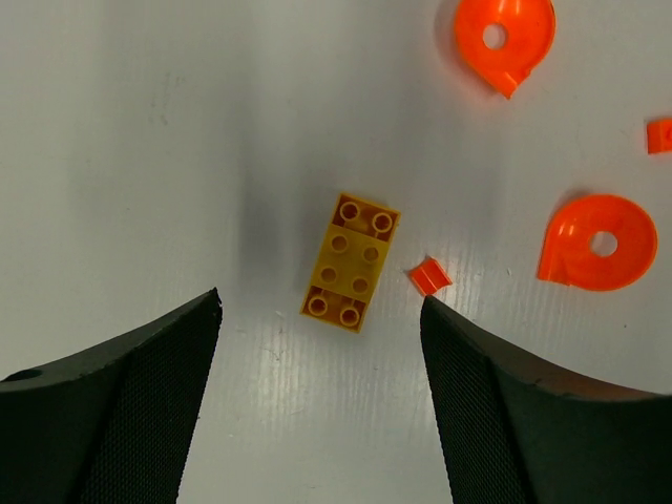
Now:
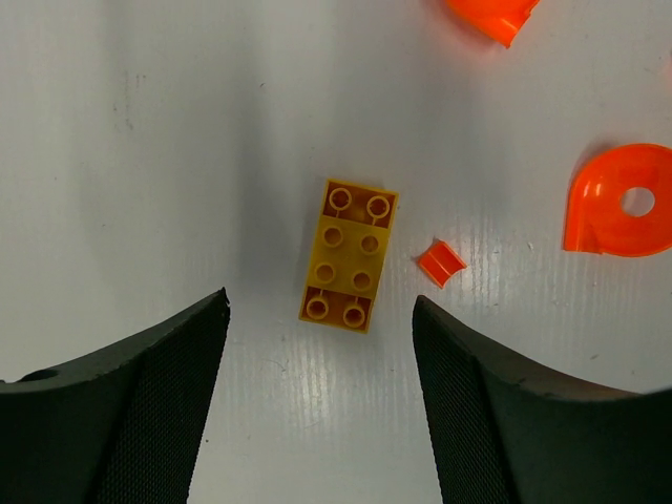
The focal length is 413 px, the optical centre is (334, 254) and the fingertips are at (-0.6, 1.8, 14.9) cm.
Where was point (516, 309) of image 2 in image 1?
[490, 326]
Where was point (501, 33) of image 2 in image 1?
[503, 85]
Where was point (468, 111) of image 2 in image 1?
[468, 148]
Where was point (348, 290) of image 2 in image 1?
[346, 292]
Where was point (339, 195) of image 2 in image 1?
[349, 208]
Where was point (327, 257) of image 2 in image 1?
[332, 261]
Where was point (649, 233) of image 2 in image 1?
[610, 272]
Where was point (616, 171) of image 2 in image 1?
[588, 216]
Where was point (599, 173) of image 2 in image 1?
[573, 216]
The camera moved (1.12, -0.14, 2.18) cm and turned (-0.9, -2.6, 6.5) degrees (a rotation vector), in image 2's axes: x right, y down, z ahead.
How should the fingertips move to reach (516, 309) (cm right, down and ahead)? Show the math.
Match in image 1: (490, 326)
Lens distortion: small
Without the rotation = (490, 326) rotated by (0.9, 2.6, -6.5) degrees = (518, 301)
Disparity in y = 301 - 309 = -8 px, too small to triangulate
Depth ≈ 19.8 cm
Right of the camera = (x - centre x) · depth / focal length = (516 - 334) · 19.8 / 413 = 8.7 cm
Down from the camera = (y - centre y) · depth / focal length = (309 - 254) · 19.8 / 413 = 2.6 cm
Offset = (right, down, depth) - fingertips = (8.7, 2.6, 19.8) - (-0.6, 1.8, 14.9) = (9.3, 0.8, 4.9) cm
Is that point where the fingertips would close? no
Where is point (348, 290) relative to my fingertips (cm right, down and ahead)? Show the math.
Match in image 1: (346, 292)
Lens distortion: small
Without the rotation = (346, 292) rotated by (0.9, 2.6, -6.5) degrees = (369, 283)
Disparity in x = 369 - 348 = 21 px
Pixels from centre = 369 - 334 = 35 px
Depth = (focal length · move right - pixels from centre · move ahead) / disparity = (413 · 1.12 - 35 · 2.18) / 21 = (462.56 - 76.3) / 21 = 386.26 / 21 = 18.4 cm
Right of the camera = (x - centre x) · depth / focal length = (348 - 334) · 18.4 / 413 = 0.6 cm
Down from the camera = (y - centre y) · depth / focal length = (290 - 254) · 18.4 / 413 = 1.6 cm
Offset = (right, down, depth) - fingertips = (0.6, 1.6, 18.4) - (-0.6, 1.8, 14.9) = (1.2, -0.2, 3.5) cm
Is that point where the fingertips would close? no
